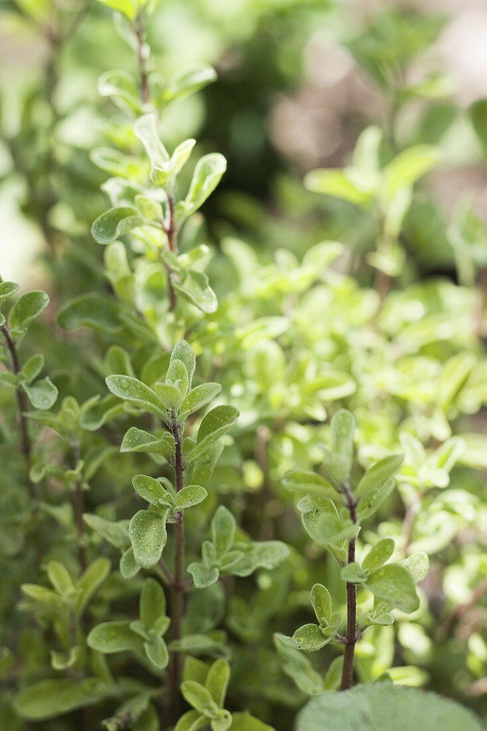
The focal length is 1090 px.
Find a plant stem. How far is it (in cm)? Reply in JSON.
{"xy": [177, 583], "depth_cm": 29.2}
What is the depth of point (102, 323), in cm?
31.6
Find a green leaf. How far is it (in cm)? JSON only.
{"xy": [60, 696], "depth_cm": 31.0}
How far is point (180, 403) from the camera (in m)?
0.26
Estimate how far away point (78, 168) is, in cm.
39.1
